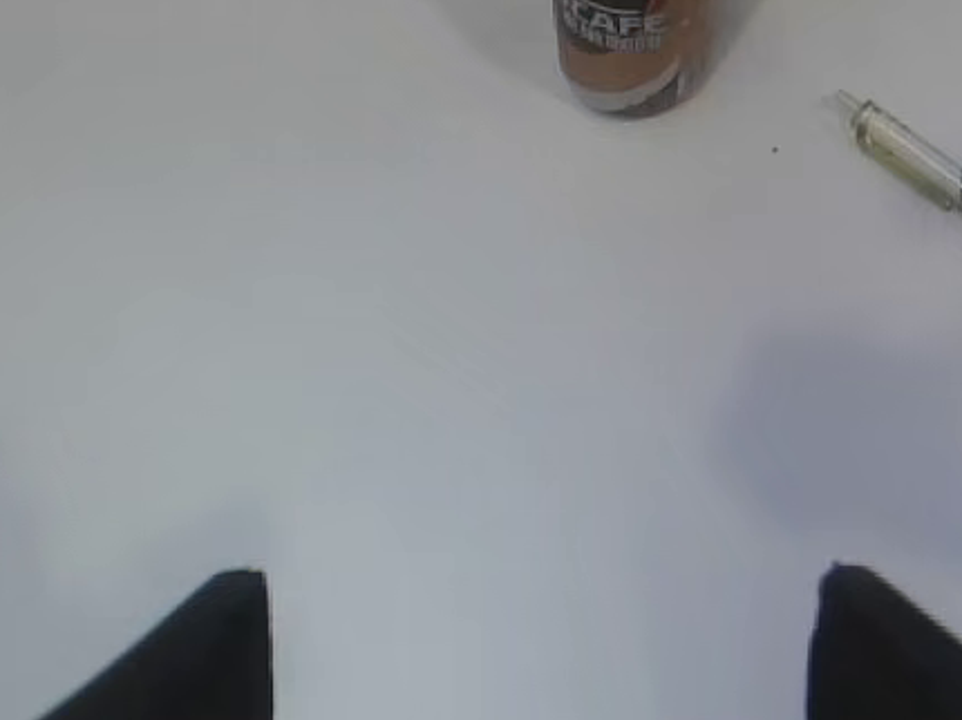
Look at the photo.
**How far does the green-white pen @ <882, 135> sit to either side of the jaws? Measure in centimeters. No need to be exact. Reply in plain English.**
Maybe 13 centimeters right.

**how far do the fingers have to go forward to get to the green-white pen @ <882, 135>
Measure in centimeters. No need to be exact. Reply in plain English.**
About 31 centimeters.

